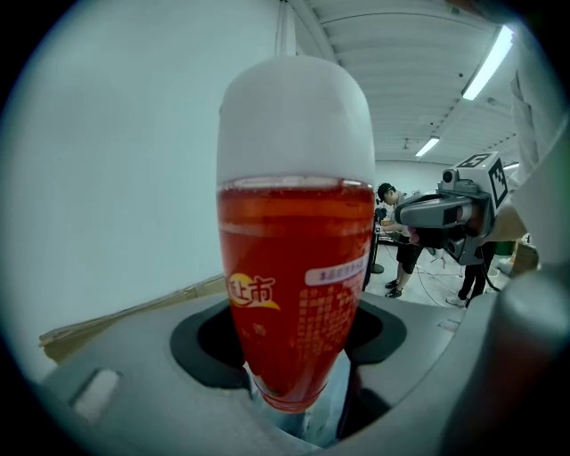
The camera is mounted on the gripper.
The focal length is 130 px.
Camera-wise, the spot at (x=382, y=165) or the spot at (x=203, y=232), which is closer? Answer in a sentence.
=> The closer one is the spot at (x=203, y=232).
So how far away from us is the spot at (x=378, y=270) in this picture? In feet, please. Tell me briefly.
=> Maybe 7.2 ft.
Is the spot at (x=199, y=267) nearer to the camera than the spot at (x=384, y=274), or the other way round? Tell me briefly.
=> The spot at (x=199, y=267).
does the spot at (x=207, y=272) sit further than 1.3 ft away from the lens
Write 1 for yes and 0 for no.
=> 0
